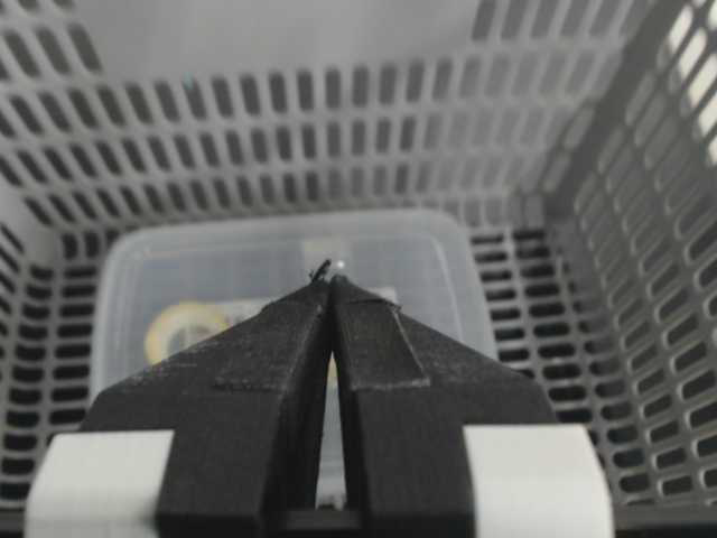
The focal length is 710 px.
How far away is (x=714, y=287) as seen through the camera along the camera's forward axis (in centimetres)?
34.2

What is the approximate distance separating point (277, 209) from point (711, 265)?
0.273m

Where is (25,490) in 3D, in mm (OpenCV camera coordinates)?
(-181, 128, 400)

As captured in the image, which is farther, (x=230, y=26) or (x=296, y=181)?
(x=296, y=181)

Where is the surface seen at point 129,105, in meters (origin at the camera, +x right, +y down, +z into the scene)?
(-0.121, -0.089, 0.400)

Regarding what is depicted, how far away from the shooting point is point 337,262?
16.47 inches

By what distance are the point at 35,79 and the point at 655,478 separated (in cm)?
39.7

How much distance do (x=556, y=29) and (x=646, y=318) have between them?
0.560 ft

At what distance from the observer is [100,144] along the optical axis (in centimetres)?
42.5

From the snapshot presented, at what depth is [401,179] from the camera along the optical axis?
1.618ft

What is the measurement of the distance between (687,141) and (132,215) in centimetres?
34.0

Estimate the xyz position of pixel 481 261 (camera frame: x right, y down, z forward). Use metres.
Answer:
(0.098, -0.002, 0.515)

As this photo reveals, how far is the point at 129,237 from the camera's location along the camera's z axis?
1.406ft

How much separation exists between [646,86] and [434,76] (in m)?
0.119

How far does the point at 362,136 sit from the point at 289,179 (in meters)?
0.059

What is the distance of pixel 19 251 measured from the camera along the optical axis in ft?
1.496

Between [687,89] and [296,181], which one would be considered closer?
[687,89]

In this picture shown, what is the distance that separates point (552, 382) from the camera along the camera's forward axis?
17.34 inches

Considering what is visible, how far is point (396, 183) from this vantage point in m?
0.495

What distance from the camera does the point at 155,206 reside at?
1.572ft
